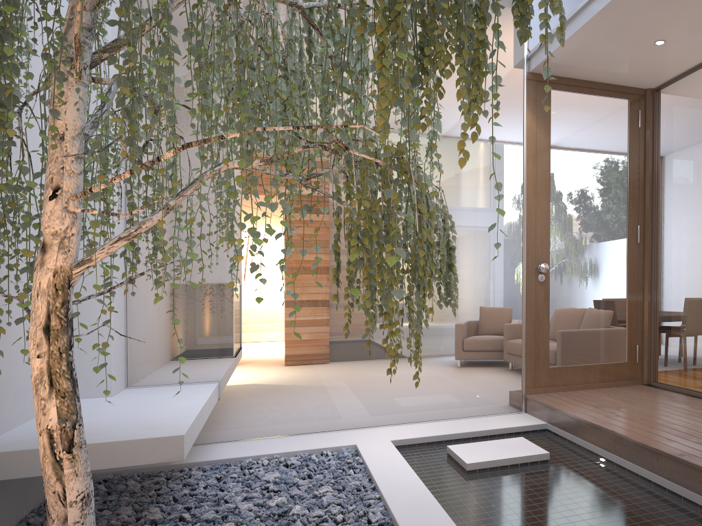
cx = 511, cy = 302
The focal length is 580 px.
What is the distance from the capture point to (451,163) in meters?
4.17

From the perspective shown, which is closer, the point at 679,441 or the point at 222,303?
the point at 679,441

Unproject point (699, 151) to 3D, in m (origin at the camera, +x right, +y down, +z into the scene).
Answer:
(1.36, -1.11, 4.27)

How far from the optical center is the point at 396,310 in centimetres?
195

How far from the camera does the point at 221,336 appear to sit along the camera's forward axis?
3.62 metres

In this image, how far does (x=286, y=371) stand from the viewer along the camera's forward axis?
3775mm

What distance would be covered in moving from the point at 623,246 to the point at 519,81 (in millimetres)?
1545

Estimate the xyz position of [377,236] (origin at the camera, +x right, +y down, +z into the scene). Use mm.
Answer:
(-372, -177, 1563)

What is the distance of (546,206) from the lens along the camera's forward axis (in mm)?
4456

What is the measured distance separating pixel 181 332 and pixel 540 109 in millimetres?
2909

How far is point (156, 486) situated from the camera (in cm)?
290

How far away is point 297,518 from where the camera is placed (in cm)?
250

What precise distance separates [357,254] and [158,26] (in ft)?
2.13

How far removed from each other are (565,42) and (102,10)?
3.12 meters

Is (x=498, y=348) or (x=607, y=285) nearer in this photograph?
(x=498, y=348)

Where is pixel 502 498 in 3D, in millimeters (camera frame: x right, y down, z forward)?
(-35, 934, 2741)

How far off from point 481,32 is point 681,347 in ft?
11.8

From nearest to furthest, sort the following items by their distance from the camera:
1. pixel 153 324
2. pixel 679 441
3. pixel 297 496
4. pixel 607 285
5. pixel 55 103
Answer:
pixel 55 103
pixel 297 496
pixel 679 441
pixel 153 324
pixel 607 285

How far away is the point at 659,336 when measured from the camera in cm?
472

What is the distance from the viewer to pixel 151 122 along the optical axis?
1.19 meters

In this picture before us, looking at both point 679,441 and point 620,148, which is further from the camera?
point 620,148

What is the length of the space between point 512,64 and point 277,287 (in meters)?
2.33

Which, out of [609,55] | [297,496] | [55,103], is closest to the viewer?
[55,103]
